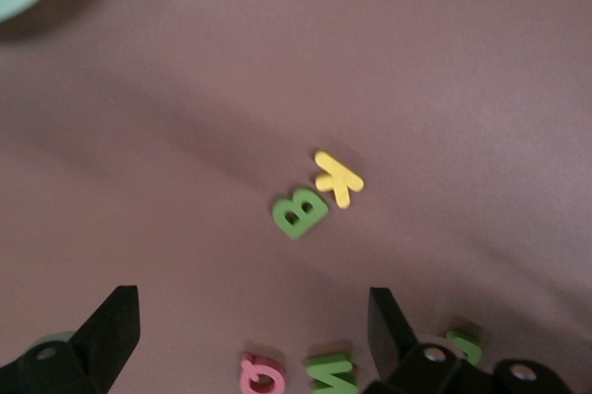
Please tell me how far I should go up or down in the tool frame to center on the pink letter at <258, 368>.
4 in down
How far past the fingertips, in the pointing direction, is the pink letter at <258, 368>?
4 in
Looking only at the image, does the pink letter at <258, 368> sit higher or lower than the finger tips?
lower
